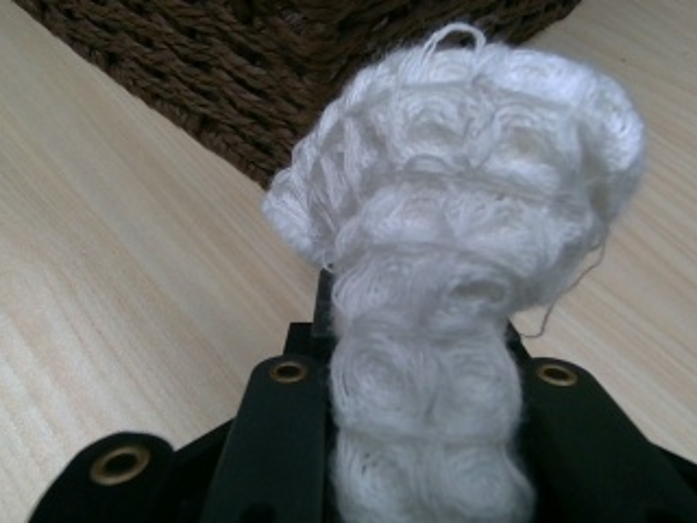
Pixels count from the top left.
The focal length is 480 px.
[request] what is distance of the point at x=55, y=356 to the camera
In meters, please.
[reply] 0.140 meters.
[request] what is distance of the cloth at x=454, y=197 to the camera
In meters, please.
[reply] 0.068 meters.
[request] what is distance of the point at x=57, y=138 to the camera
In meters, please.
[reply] 0.177 meters.
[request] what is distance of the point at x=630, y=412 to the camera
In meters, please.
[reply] 0.155 meters.
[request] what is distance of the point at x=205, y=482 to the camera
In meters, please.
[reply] 0.068 meters.
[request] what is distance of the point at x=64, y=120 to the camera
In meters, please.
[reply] 0.181 meters.
